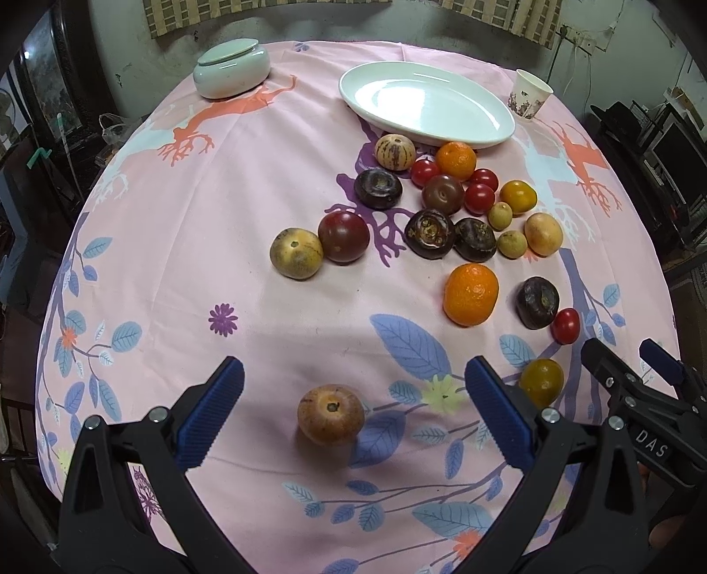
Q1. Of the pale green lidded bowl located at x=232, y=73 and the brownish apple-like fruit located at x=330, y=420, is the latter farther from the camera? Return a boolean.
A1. false

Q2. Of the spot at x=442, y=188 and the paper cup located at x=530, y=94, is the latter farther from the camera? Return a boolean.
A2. true

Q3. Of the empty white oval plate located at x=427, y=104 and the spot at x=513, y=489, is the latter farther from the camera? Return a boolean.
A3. false

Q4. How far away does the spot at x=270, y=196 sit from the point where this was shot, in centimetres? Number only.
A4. 24.7

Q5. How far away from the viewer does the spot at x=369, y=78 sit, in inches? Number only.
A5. 13.4

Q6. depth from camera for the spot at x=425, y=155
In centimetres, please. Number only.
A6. 28.1

